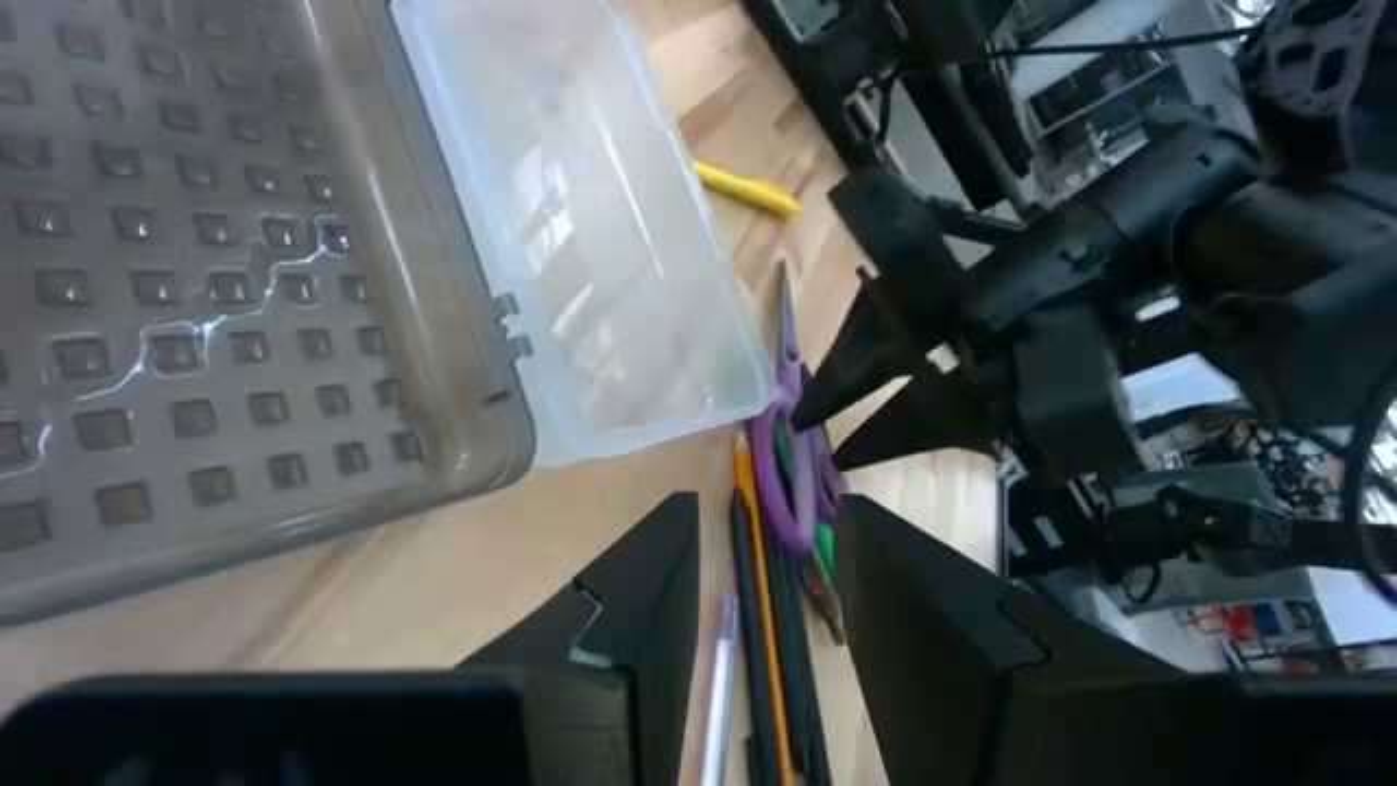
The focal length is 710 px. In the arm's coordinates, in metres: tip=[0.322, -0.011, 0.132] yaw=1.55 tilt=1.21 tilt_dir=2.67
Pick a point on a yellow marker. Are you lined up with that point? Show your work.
Yellow marker: at (743, 191)
Where the gripper would land if lowered straight down: (356, 678)
Offset right in the image: about 0.134 m
Offset up in the image: about 0.312 m
Image right, in the arm's axes = (cos(yaw), sin(yaw)) = (cos(1.55), sin(1.55)) = (0.021, 1.000)
Image up, in the arm's axes = (-sin(yaw), cos(yaw)) = (-1.000, 0.021)
Move = offset right * image right + offset up * image up = 0.134 * (0.021, 1.000) + 0.312 * (-1.000, 0.021) = (-0.309, 0.141) m
Target = tip + move = (0.322, -0.011) + (-0.309, 0.141) = (0.013, 0.130) m
Length of the move = sqrt((-0.309)^2 + 0.141^2) = 0.340 m
Lined up (within 0.02 m)? 0.340 >= 0.02, so no
